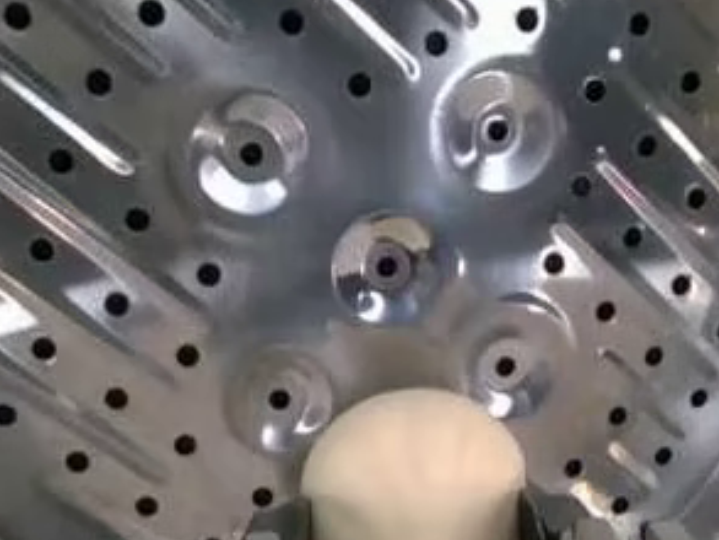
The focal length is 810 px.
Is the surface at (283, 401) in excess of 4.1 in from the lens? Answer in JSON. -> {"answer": true}
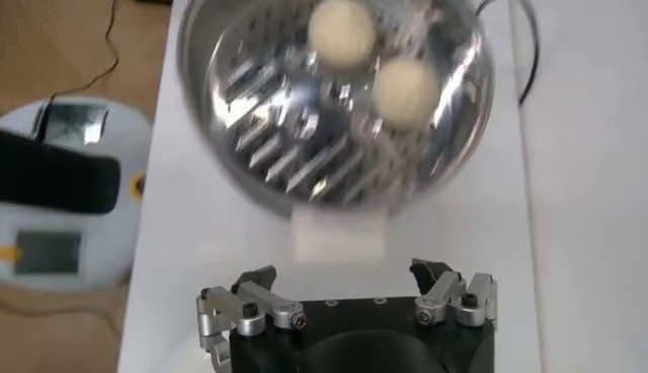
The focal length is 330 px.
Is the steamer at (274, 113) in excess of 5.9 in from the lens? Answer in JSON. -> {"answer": true}
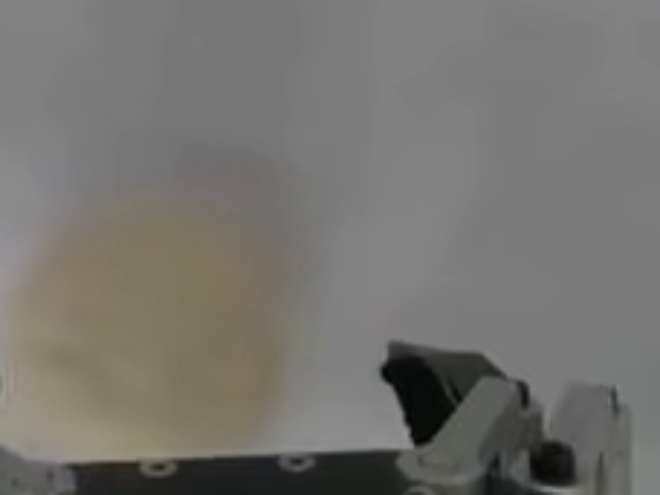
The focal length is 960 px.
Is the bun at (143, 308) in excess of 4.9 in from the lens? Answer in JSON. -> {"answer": true}
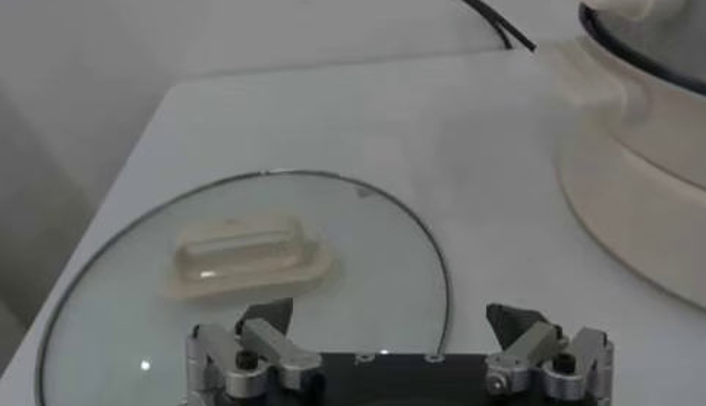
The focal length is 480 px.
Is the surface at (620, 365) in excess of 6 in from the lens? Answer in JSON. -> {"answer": true}
